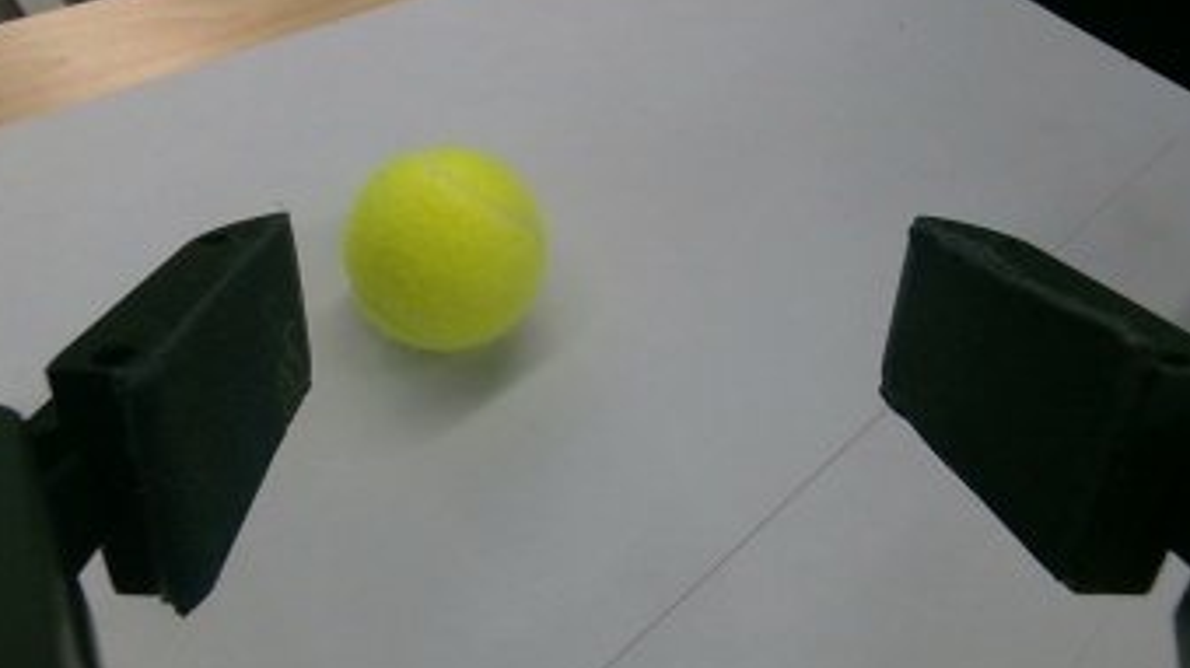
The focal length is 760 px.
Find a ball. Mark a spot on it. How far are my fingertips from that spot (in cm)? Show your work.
Where the fingertips would meet: at (582, 292), depth ~ 10.8 cm
Ball: at (446, 250), depth ~ 22.2 cm
Ahead = object depth - fingertip depth = 22.2 - 10.8 = 11.4 cm
Right of the fingertips ~ -3.5 cm
Down from the fingertips ~ -1.7 cm
Distance = sqrt(ahead**2 + right**2 + down**2) = sqrt(11.4**2 + (-3.5)**2 + (-1.7)**2) = 12.0 cm
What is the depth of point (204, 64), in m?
0.340
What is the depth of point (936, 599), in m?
0.241
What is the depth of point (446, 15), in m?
0.388
